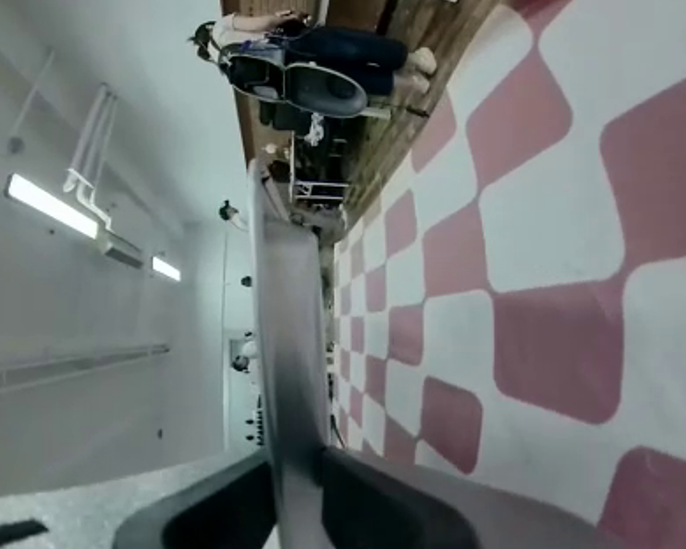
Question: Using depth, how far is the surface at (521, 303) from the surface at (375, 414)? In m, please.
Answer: 0.277 meters

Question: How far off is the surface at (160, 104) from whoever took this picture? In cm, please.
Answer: 242.6 centimeters

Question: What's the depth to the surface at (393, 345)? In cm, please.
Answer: 32.1 centimeters

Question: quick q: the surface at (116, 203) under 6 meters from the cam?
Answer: Yes

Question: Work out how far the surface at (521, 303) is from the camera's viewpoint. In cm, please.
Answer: 14.9 centimeters

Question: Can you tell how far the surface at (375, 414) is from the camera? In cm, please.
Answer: 34.8 centimeters

